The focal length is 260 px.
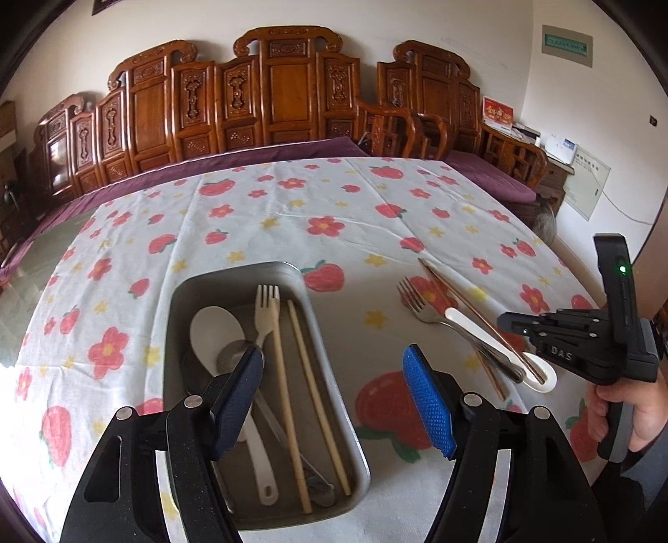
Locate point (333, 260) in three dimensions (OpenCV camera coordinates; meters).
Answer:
(0.000, -0.030, 0.319)

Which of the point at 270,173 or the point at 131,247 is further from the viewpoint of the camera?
the point at 270,173

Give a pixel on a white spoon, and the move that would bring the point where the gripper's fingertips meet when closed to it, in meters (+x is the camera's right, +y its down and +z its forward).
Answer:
[217,334], offset (-0.102, 0.010, 0.077)

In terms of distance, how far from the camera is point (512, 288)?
0.985 feet

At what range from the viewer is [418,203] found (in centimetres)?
44.5

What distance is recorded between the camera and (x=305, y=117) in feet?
3.361

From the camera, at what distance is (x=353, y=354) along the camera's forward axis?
0.749 feet

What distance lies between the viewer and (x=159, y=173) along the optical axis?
860 millimetres

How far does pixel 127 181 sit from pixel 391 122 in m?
1.188

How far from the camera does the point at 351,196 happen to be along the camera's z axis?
0.447m

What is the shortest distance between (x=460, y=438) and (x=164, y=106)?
1426 mm

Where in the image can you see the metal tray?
(321, 376)

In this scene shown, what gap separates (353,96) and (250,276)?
1206 millimetres

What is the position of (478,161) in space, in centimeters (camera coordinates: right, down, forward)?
(77.2, -65.6, 109.4)

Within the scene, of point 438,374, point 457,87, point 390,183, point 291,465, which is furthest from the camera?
point 457,87

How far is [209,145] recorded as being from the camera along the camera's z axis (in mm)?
978

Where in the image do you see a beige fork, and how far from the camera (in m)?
(267, 309), 0.240 m

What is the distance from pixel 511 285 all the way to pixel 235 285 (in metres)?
0.354

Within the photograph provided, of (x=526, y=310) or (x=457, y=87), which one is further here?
(x=457, y=87)

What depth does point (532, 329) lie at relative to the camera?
0.590 feet
